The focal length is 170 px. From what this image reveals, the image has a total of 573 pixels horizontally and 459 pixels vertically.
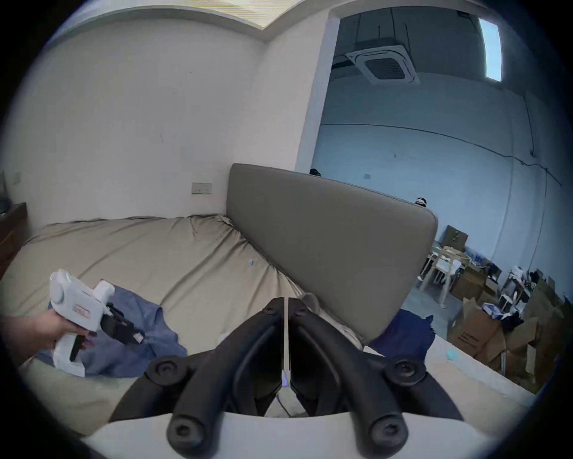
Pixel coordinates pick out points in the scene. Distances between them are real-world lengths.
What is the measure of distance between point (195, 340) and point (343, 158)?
5.727 meters

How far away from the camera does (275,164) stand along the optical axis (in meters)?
0.968

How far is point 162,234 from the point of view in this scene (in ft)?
3.084

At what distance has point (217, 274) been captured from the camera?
72.6 centimetres

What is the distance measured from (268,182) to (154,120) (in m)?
1.070

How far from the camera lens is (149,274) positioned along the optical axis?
578mm

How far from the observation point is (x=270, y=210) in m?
0.894

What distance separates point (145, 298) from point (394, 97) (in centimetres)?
597.5

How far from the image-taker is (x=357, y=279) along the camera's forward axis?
1.688ft

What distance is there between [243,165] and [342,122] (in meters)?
5.069

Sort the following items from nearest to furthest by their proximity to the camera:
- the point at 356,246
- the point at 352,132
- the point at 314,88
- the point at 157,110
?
the point at 356,246, the point at 314,88, the point at 157,110, the point at 352,132

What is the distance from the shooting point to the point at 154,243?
0.812m

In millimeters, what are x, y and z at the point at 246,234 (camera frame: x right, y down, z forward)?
(-270, 28, 1142)

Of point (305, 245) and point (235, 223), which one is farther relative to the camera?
point (235, 223)

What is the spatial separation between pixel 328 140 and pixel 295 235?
563.2cm

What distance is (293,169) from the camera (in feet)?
2.771

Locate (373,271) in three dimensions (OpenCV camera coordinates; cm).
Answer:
(26.9, 12.9, 47.2)

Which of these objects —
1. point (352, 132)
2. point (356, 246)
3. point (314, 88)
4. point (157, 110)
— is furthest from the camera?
point (352, 132)

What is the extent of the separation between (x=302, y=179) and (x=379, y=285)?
1.656 ft

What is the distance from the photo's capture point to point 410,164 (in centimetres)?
352.3

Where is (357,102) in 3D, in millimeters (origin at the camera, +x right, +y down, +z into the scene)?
(2218, -3981, 4016)

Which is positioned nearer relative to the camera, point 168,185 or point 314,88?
point 314,88

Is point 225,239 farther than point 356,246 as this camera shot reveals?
Yes
